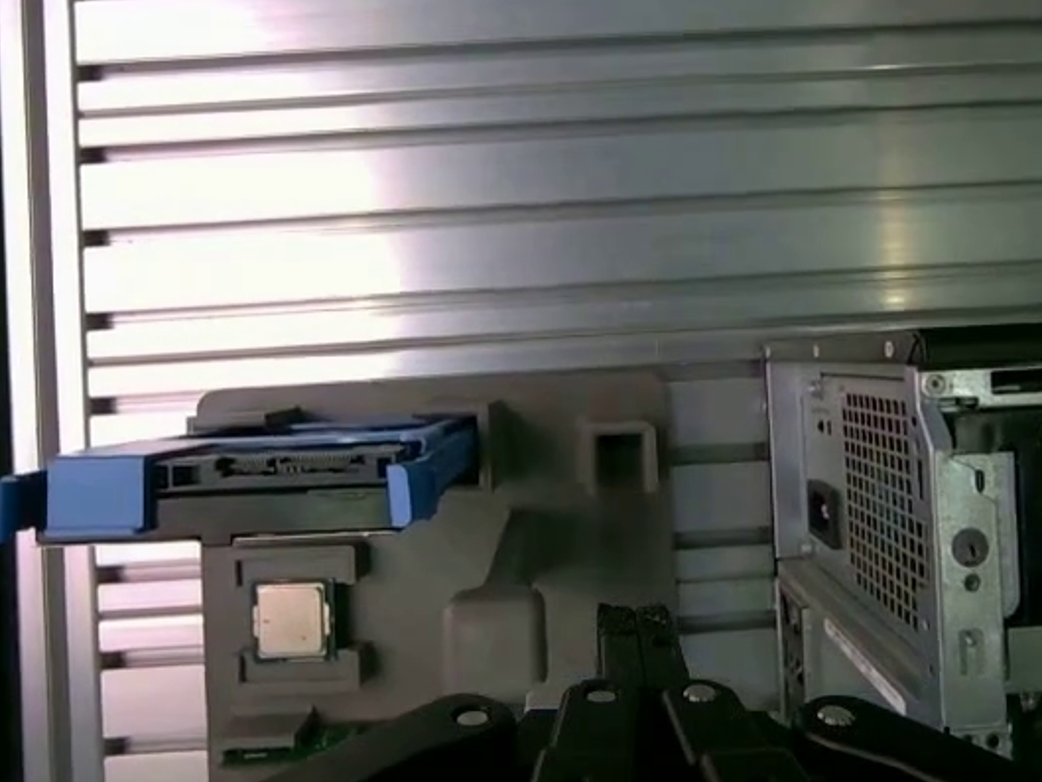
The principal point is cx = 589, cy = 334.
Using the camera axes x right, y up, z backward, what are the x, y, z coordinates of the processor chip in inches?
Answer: [-5.1, -4.8, -13.5]
